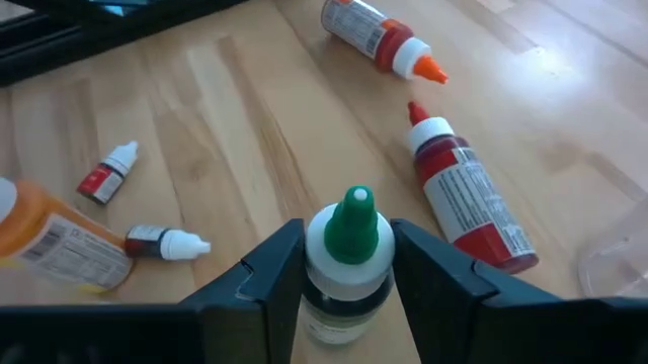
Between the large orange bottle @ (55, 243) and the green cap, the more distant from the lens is the large orange bottle.
